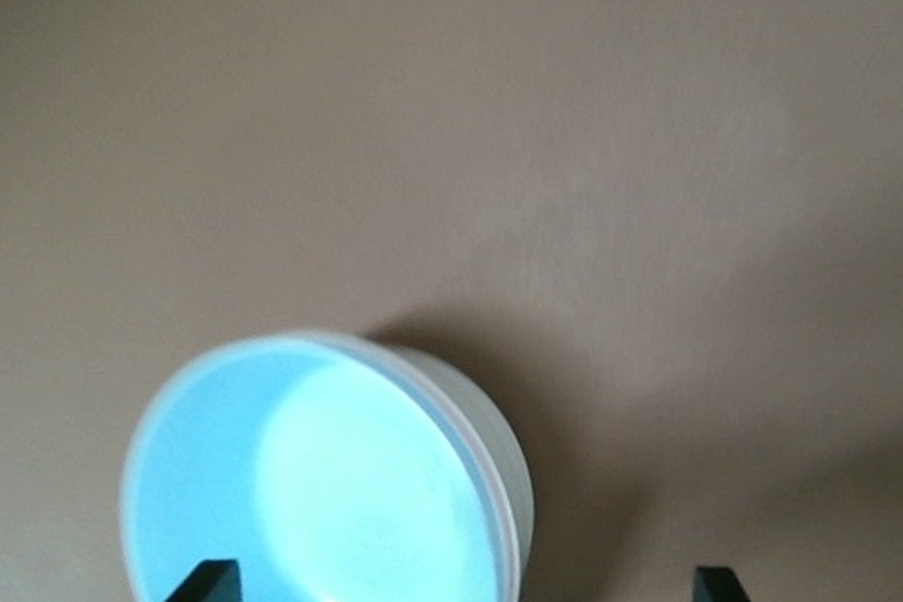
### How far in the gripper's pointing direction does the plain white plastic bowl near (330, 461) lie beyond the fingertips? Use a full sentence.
Along where the gripper points, the separation between its tips and the plain white plastic bowl near (330, 461) is 98 mm.

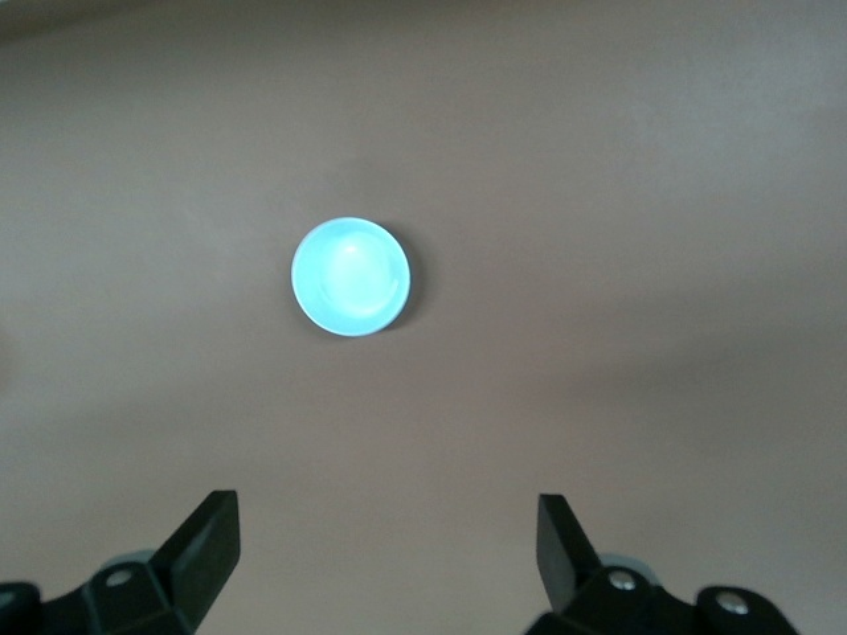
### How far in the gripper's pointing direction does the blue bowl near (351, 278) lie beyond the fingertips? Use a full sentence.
Along where the gripper points, the separation between its tips and the blue bowl near (351, 278) is 408 mm.

